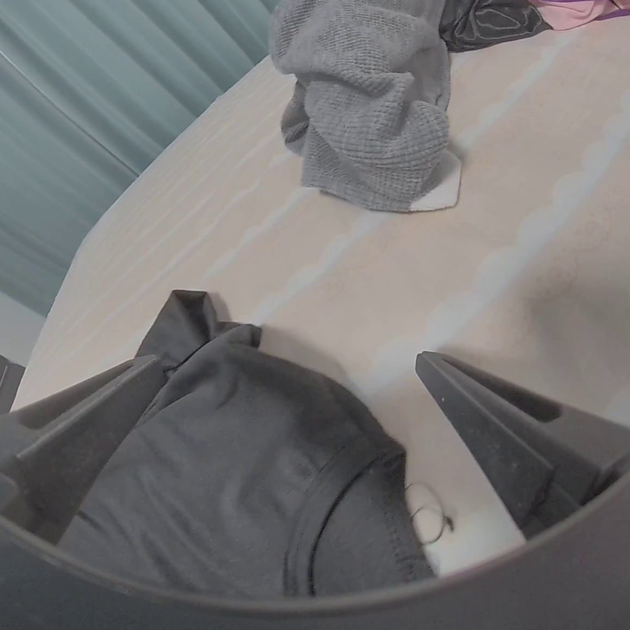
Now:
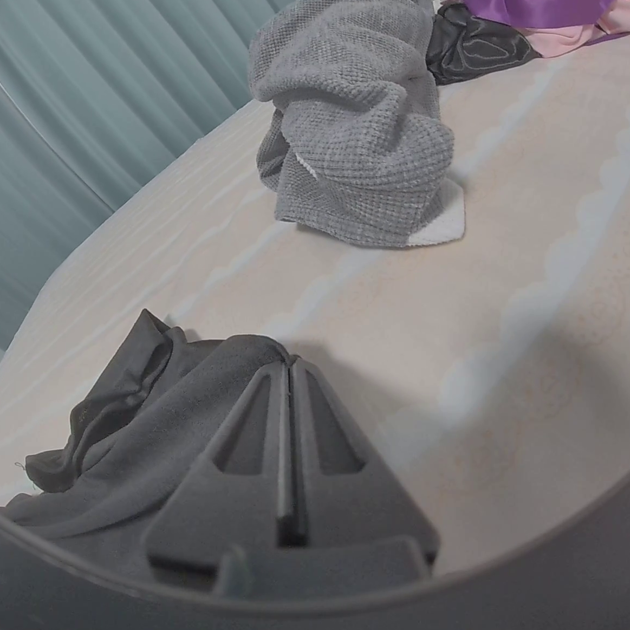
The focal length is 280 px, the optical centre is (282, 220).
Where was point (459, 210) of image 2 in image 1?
[455, 181]
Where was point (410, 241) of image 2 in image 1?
[412, 207]
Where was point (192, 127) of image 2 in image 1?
[210, 84]
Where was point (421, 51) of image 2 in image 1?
[434, 23]
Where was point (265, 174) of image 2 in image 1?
[289, 140]
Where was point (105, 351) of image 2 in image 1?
[154, 303]
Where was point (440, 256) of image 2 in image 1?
[435, 220]
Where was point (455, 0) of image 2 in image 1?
out of view
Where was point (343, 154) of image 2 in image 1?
[357, 138]
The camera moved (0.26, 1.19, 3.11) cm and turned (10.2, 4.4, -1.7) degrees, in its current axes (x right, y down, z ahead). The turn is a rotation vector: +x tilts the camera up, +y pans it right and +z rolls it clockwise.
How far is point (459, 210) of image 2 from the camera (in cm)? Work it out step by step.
Same point in image 1: (455, 181)
Lens distortion: too large to triangulate
Estimated depth ~ 11.8 cm
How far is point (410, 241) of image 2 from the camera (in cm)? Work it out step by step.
Same point in image 1: (412, 207)
Lens distortion: too large to triangulate
Estimated depth ~ 12.0 cm
